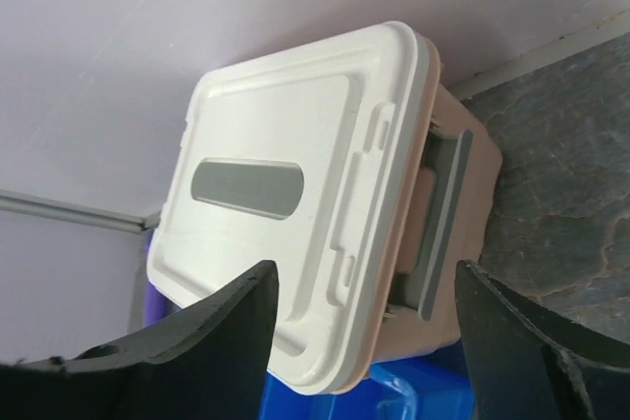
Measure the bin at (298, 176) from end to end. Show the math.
Real size ~ 21.0 cm
Opposite edges: (281, 380), (372, 26)
Apparent size = sqrt((372 - 281)**2 + (380 - 26)**2) = 366 px
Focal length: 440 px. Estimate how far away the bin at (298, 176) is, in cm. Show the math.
Depth = focal length * real size / apparent size = 440 * 21.0 / 366 = 25.2 cm
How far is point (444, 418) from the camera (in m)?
0.30
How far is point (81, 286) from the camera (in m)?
0.84
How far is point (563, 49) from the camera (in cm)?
35.7
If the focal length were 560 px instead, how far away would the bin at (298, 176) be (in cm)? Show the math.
Depth = focal length * real size / apparent size = 560 * 21.0 / 366 = 32.1 cm
